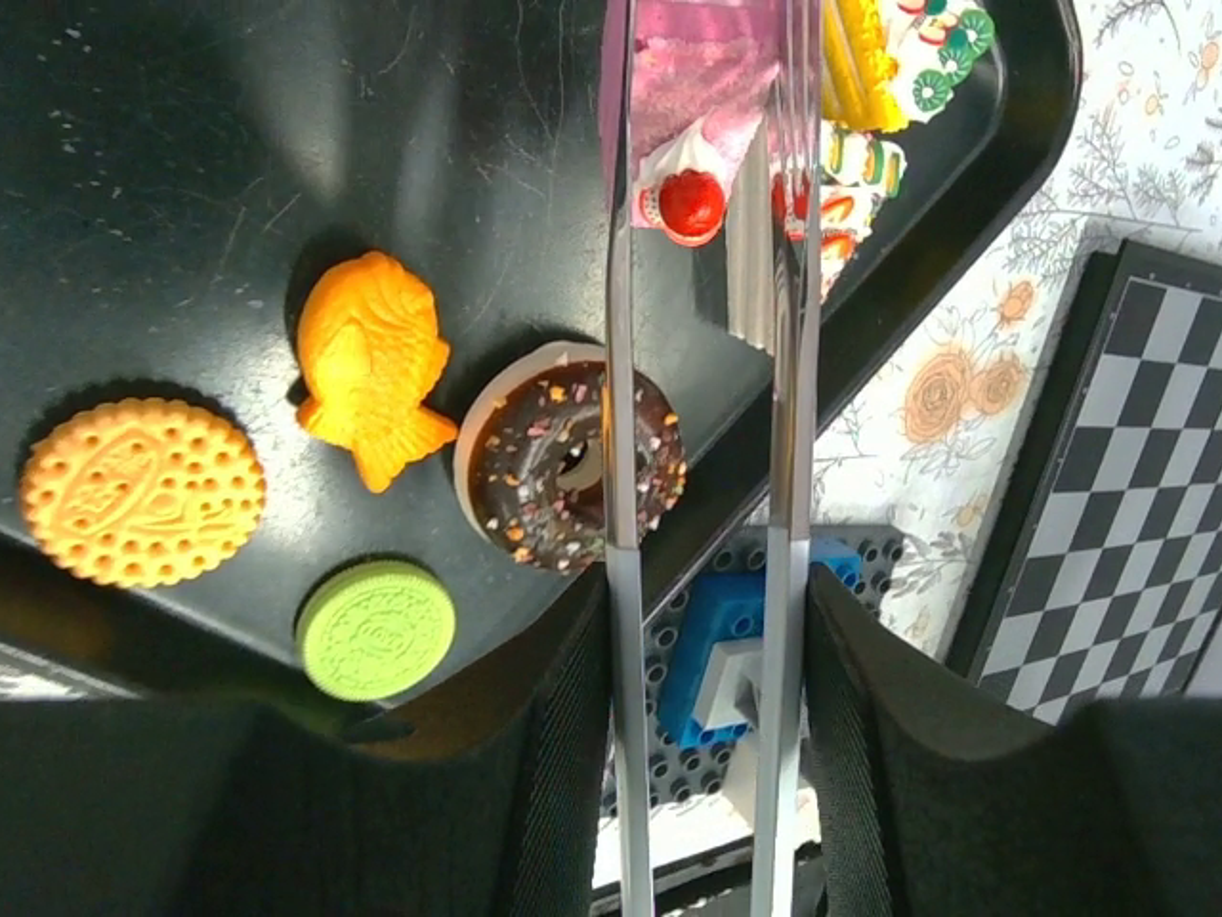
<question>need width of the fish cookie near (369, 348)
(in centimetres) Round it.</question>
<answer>3 centimetres</answer>
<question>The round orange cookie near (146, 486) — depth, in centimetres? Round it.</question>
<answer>19 centimetres</answer>
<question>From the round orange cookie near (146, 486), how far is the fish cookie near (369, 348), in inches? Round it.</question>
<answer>2 inches</answer>
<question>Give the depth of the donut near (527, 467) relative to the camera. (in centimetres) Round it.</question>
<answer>22 centimetres</answer>
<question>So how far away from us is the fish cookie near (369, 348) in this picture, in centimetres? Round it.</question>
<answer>20 centimetres</answer>
